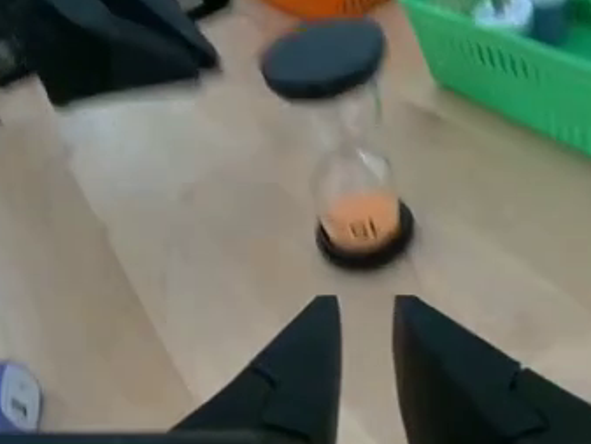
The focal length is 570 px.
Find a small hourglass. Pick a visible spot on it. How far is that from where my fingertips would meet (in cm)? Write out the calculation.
Where the fingertips would meet: at (363, 319), depth: about 10.9 cm
Small hourglass: at (320, 65), depth: about 19.7 cm
Forward = object depth - fingertip depth = 19.7 - 10.9 = 8.8 cm
Right of the fingertips: about -0.7 cm
Down from the fingertips: about -7.3 cm
Straight-line distance = sqrt(forward^2 + right^2 + down^2) = sqrt(8.8^2 + (-0.7)^2 + (-7.3)^2) = 11.5 cm
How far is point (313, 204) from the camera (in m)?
0.30
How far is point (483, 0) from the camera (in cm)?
34.1
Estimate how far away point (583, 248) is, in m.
0.24
